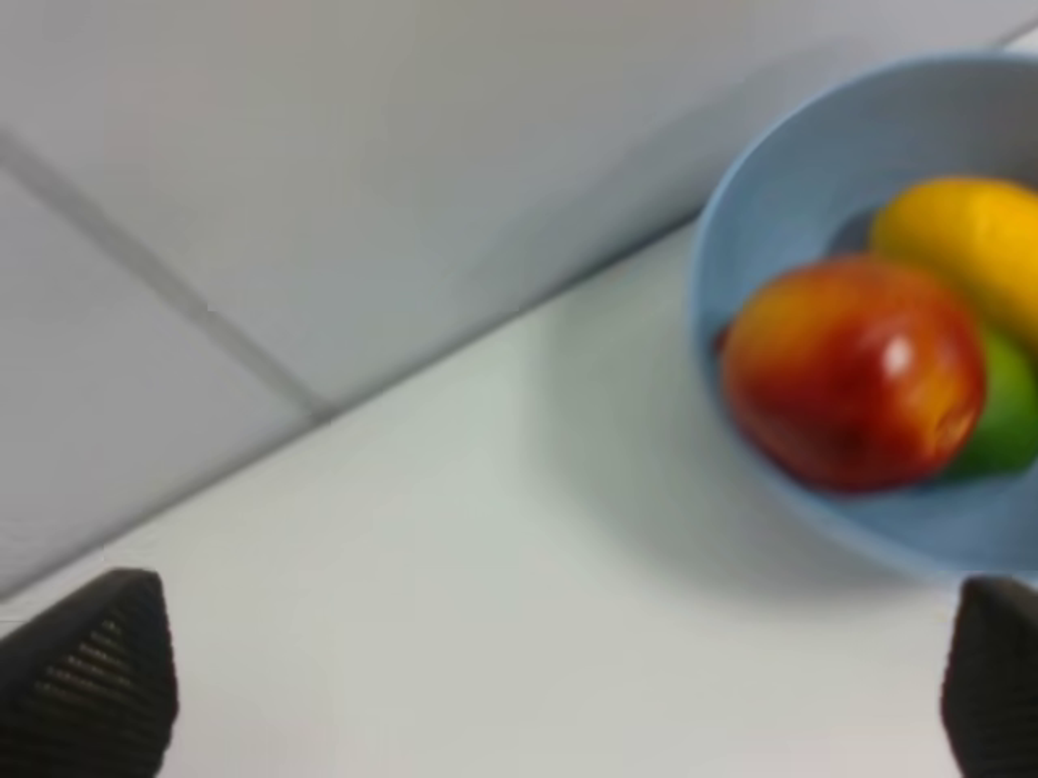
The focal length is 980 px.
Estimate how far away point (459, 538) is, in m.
0.396
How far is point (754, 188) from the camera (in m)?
0.395
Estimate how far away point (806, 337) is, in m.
0.304
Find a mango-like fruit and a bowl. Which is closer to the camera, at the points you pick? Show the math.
Mango-like fruit: at (852, 360), depth ≈ 29.6 cm
Bowl: at (798, 201), depth ≈ 41.8 cm
Depths: 29.6 < 41.8
Closer to the camera: mango-like fruit
